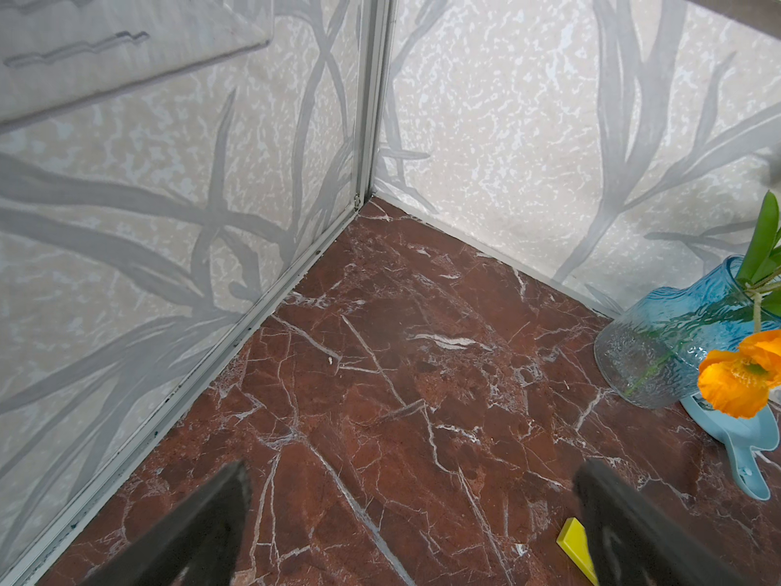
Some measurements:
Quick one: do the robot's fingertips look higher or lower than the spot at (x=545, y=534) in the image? higher
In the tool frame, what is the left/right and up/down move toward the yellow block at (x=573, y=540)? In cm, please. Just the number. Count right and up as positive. (17.0, -29.1)
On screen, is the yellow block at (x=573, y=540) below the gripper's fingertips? yes
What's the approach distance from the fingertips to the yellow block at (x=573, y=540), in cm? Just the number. 13.6
